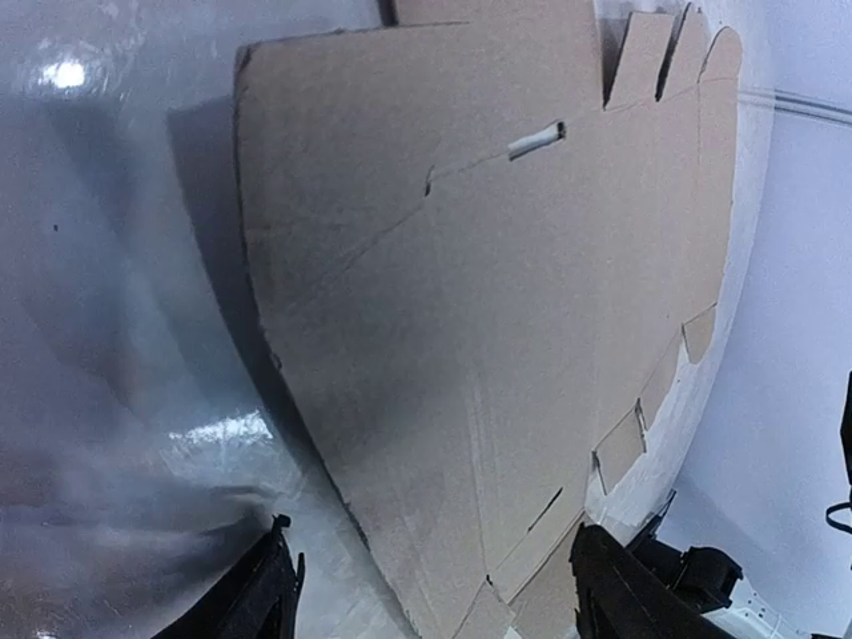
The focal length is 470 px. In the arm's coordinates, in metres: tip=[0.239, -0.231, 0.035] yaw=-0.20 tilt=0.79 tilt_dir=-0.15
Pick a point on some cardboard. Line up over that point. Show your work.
Cardboard: pixel (474, 300)
Going straight down, the gripper lands at: (360, 498)
Error right in the picture: about 0.042 m
Error up in the picture: about 0.039 m
Picture right, in the arm's axes = (cos(yaw), sin(yaw)) = (cos(-0.20), sin(-0.20)) = (0.980, -0.199)
Picture up, in the arm's axes = (-sin(yaw), cos(yaw)) = (0.199, 0.980)
Move = error right * picture right + error up * picture up = 0.042 * (0.980, -0.199) + 0.039 * (0.199, 0.980) = (0.049, 0.030) m
Goal = tip + move = (0.239, -0.231) + (0.049, 0.030) = (0.288, -0.201) m
Length of the move = sqrt(0.049^2 + 0.030^2) = 0.057 m
Lined up before the move (within 0.02 m)? 0.057 >= 0.02, so no
